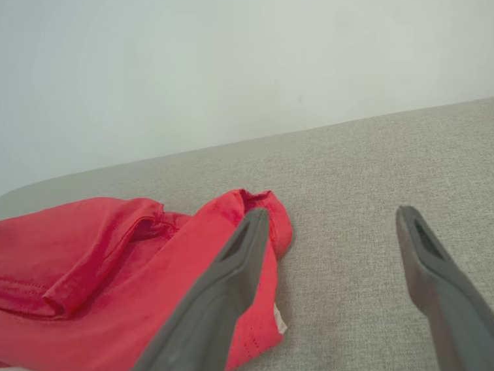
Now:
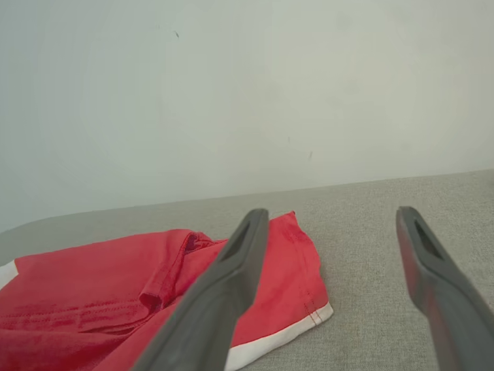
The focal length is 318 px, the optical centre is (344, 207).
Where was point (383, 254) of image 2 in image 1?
[389, 183]
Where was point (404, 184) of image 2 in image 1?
[406, 116]
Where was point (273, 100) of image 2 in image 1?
[256, 35]
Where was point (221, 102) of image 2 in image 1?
[200, 42]
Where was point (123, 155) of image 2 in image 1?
[101, 111]
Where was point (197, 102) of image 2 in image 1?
[173, 44]
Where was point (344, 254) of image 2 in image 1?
[346, 187]
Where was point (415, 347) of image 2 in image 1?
hidden
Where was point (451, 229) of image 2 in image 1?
[461, 154]
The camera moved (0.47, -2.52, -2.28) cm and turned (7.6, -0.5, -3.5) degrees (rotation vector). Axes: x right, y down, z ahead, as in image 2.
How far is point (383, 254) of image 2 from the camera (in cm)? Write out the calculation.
Match in image 1: (389, 183)
Lens distortion: small
Without the rotation = (389, 183) rotated by (-7.6, 0.5, 3.5) degrees = (392, 228)
Shift in y = 228 - 254 = -26 px
Pixels from centre = 228 - 207 = 21 px
Depth = (focal length * move down - pixels from centre * move ahead) / shift = (318 * (-2.52) - 21 * (-2.28)) / (-26) = (-801.36 - (-47.88)) / (-26) = -753.48 / (-26) = 29.0 cm
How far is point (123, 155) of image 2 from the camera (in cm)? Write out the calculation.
Match in image 1: (101, 111)
Lens distortion: too large to triangulate
Estimated depth: about 64.6 cm
